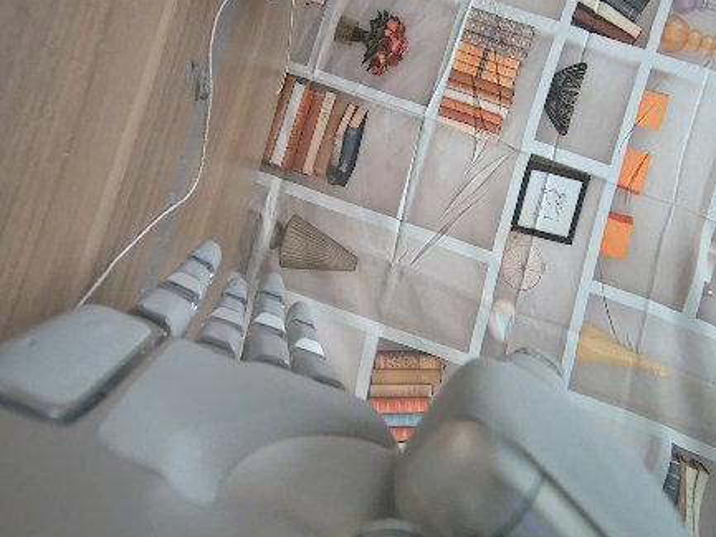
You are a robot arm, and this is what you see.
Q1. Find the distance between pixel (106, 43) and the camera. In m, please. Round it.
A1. roughly 0.15 m

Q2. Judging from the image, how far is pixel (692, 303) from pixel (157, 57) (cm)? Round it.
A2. roughly 77 cm

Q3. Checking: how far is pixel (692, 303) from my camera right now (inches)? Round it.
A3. roughly 25 in

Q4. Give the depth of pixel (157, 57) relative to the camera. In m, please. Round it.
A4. roughly 0.19 m

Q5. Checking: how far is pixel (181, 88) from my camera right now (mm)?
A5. roughly 230 mm

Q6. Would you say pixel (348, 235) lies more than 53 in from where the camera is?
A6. no

